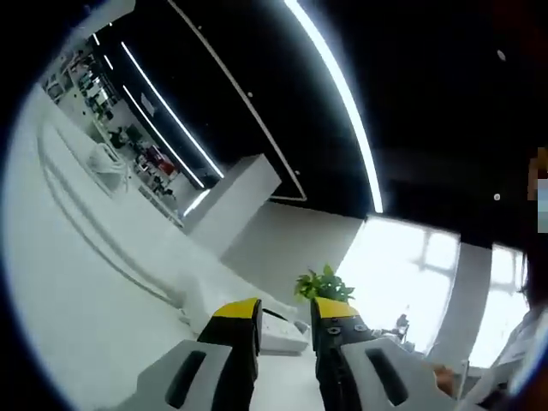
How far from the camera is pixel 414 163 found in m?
1.547

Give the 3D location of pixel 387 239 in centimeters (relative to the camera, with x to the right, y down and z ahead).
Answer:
(142.1, 34.7, 209.1)

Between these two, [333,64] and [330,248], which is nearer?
[333,64]

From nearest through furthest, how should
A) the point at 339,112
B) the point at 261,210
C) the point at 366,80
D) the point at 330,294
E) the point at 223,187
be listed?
the point at 330,294 → the point at 366,80 → the point at 339,112 → the point at 223,187 → the point at 261,210

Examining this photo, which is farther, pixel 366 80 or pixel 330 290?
pixel 366 80

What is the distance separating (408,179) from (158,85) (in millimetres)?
5215

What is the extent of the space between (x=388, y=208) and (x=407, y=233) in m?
0.466

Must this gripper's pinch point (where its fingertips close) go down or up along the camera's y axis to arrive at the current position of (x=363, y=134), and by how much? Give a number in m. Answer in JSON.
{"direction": "up", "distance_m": 0.747}

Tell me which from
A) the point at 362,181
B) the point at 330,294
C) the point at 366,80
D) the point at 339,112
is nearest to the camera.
the point at 330,294

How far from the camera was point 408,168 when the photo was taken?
5.406 feet

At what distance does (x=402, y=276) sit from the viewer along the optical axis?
1682 mm

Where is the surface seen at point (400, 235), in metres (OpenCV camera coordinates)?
(1.589, 0.290, 2.013)

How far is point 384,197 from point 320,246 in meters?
1.154

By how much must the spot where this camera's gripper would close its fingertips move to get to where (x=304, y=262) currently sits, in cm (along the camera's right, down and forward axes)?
(34.4, 64.8, 237.0)

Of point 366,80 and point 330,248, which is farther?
point 330,248

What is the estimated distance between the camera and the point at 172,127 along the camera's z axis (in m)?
3.565

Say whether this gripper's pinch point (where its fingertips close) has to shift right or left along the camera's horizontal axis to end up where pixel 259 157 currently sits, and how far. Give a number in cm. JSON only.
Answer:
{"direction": "left", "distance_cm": 35.5}

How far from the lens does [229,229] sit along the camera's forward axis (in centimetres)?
296.4

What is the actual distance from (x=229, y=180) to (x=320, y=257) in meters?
1.943

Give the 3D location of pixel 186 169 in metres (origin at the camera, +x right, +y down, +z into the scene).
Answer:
(-2.357, -1.103, 4.024)

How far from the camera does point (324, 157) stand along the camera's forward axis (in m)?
2.401

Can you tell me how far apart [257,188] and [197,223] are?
1.205 metres

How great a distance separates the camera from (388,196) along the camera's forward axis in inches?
83.44

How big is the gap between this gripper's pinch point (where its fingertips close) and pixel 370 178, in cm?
191.2

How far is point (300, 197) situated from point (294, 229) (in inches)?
23.75

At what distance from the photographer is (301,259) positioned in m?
2.538

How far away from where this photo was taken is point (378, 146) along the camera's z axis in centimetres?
171.2
